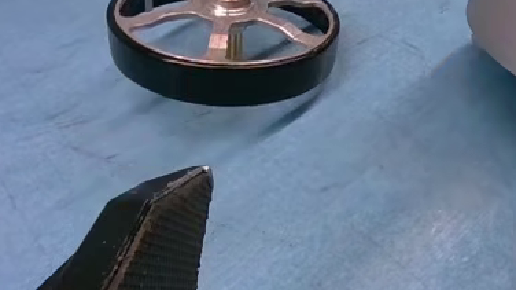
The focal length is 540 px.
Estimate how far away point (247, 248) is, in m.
0.151
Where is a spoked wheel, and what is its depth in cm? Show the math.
Location: (223, 0)
Edges: (110, 37), (336, 37)
Apparent size = 336 − 110 = 226 px
Real size ≈ 7.5 cm
Depth = focal length × real size ÷ apparent size = 540 × 7.5 ÷ 226 = 17.9 cm
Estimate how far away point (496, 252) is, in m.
0.144
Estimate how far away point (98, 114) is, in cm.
19.7
